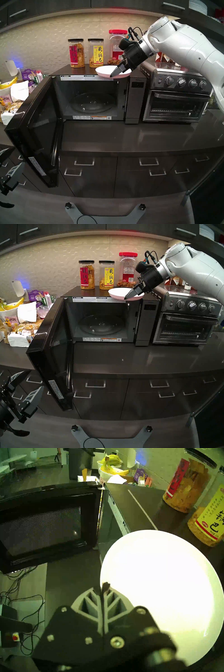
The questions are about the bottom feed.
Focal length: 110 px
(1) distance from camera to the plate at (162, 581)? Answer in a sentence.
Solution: It's roughly 187 mm from the lens.
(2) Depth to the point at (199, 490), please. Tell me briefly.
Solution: About 240 mm.
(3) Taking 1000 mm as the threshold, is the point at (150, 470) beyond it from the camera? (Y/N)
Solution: N.
